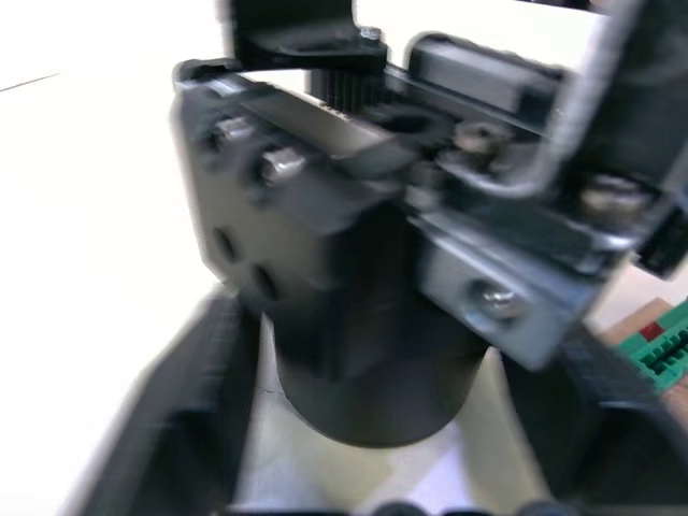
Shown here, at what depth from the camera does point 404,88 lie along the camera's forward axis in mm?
75

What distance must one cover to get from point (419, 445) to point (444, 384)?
2.3cm

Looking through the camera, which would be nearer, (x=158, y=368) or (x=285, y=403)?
(x=158, y=368)

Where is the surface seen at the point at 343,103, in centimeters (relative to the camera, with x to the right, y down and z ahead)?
(0.0, -2.8, 7.9)

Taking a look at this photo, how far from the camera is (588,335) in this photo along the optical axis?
7.0 centimetres

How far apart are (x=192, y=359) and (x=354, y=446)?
43mm

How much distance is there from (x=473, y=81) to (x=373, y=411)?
60mm

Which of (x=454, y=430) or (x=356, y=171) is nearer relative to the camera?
(x=356, y=171)

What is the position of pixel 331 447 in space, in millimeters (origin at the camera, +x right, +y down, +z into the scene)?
(-3, 42, 92)

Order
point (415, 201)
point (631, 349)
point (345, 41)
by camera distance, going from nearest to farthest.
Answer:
1. point (415, 201)
2. point (345, 41)
3. point (631, 349)

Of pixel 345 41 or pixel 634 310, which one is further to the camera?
pixel 634 310

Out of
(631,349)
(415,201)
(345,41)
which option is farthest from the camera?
(631,349)

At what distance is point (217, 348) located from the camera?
0.067 m

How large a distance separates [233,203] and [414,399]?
1.89 inches

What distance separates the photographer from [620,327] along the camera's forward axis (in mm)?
121

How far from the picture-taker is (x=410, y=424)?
82mm

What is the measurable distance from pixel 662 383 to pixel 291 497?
0.297 ft

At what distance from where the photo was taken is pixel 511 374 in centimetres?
7.8

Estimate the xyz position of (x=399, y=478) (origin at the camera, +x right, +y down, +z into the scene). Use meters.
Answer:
(0.012, 0.047, 0.089)

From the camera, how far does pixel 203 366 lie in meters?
0.064

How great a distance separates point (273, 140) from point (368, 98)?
0.026 meters

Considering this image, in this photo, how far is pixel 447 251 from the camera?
2.12 inches

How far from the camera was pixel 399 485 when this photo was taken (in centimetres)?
8.8
